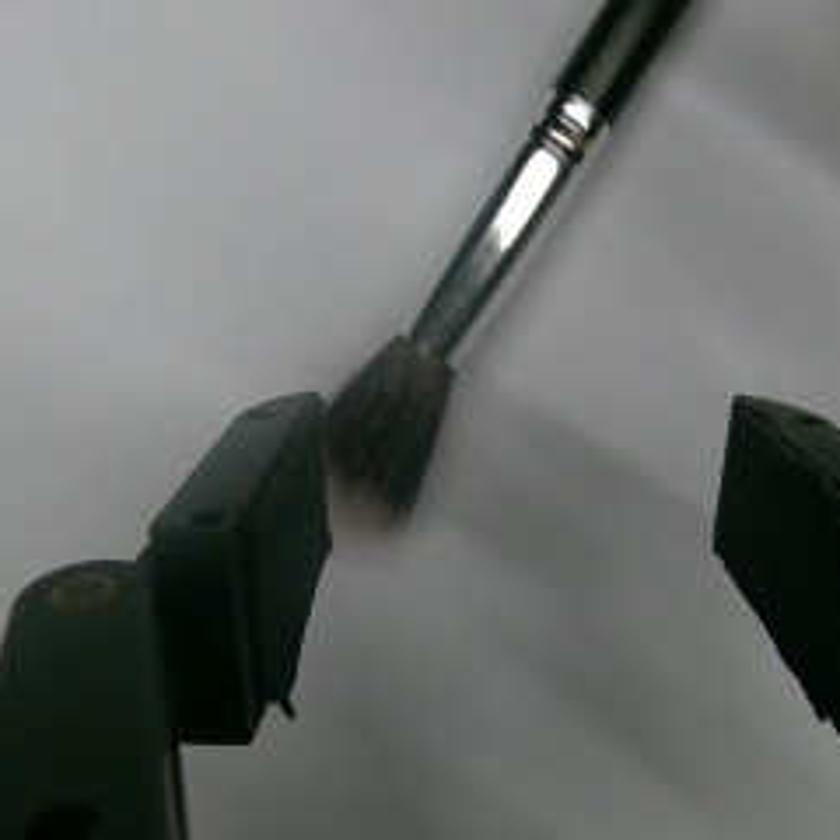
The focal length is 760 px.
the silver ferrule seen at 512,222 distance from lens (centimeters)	12.2
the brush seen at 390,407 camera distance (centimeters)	12.7
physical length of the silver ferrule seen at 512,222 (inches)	1.8
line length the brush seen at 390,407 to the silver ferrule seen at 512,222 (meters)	0.036
